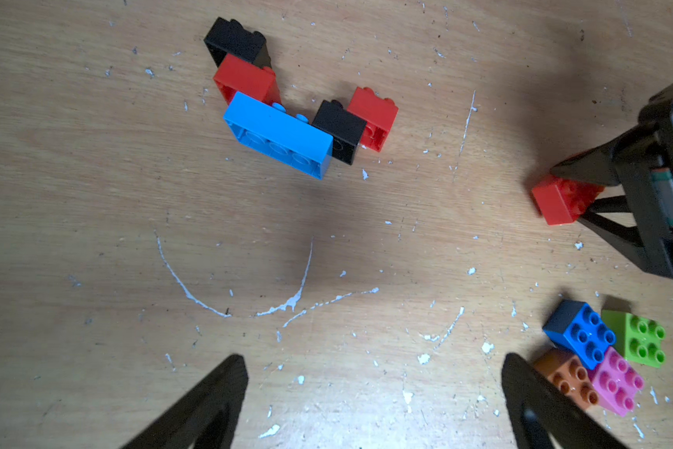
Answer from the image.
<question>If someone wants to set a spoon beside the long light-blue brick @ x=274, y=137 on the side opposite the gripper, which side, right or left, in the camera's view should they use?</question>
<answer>Left</answer>
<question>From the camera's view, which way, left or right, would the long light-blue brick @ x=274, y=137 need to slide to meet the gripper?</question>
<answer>Right</answer>
